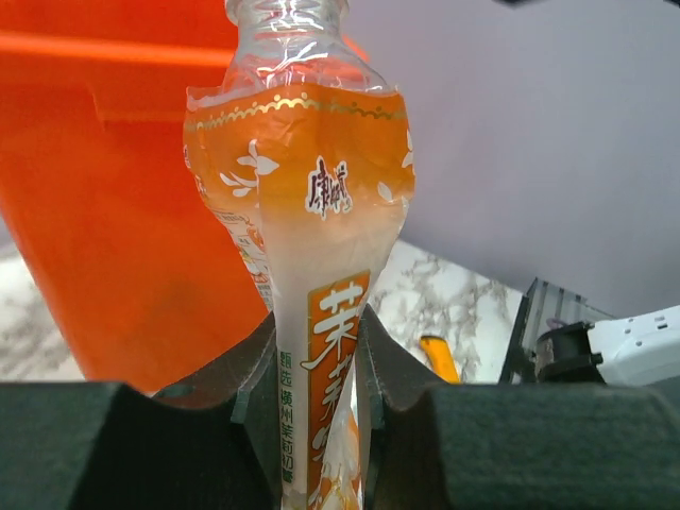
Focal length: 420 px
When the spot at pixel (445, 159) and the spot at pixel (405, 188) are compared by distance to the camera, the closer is the spot at pixel (405, 188).
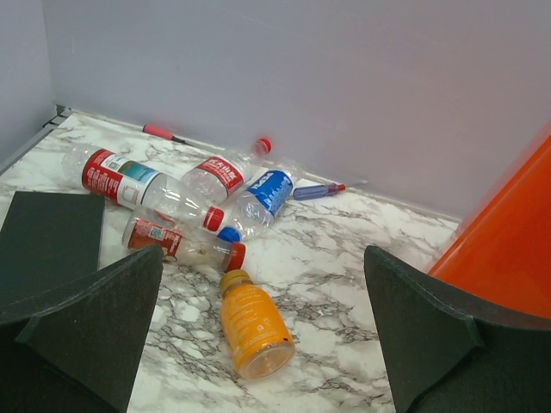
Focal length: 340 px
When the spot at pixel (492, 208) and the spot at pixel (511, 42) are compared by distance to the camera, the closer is the spot at pixel (492, 208).
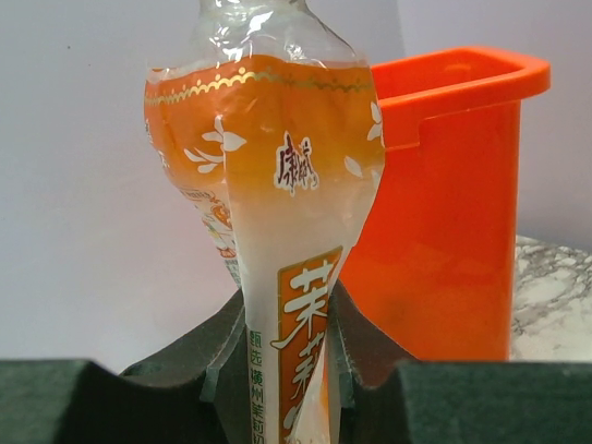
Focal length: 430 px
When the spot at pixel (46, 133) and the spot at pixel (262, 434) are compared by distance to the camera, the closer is the spot at pixel (262, 434).
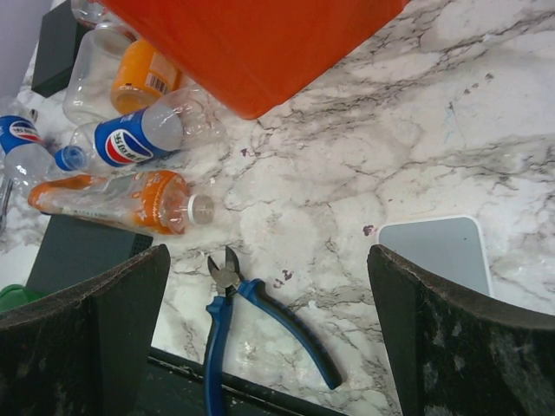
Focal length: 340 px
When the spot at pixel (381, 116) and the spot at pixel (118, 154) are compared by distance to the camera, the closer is the spot at pixel (381, 116).
